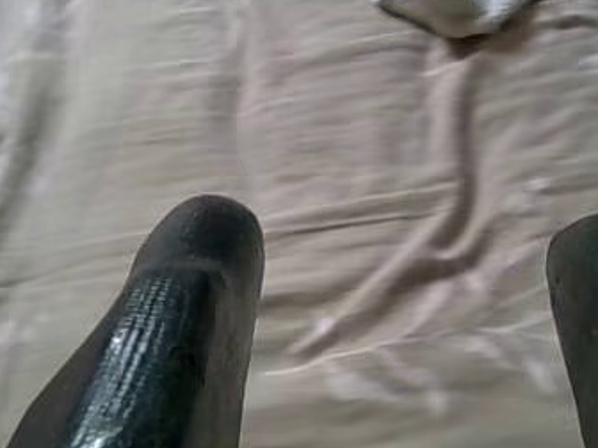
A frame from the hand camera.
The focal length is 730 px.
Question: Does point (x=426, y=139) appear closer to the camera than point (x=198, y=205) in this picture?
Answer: no

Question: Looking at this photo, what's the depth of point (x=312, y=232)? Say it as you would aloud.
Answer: eighteen inches

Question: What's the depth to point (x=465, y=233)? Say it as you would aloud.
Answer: seventeen inches

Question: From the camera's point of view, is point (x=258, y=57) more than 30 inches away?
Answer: no

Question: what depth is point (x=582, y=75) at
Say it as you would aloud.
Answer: eighteen inches

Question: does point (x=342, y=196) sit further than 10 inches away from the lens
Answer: yes

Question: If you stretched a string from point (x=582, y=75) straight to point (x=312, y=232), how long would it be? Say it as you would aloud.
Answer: eight inches

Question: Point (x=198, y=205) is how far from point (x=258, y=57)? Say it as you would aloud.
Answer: eighteen inches

